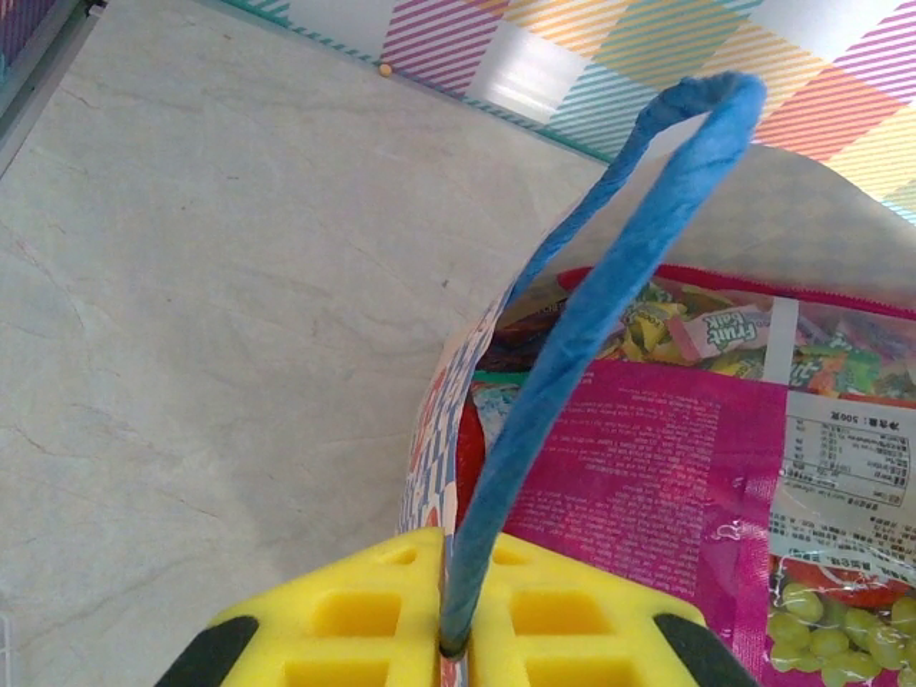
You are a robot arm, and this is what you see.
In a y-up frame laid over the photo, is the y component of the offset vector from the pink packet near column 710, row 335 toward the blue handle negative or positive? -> positive
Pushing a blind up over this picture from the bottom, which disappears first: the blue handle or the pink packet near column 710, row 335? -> the pink packet
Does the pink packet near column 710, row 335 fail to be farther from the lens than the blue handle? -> no
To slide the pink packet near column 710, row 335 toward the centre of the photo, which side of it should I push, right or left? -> right
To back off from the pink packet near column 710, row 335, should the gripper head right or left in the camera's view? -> left
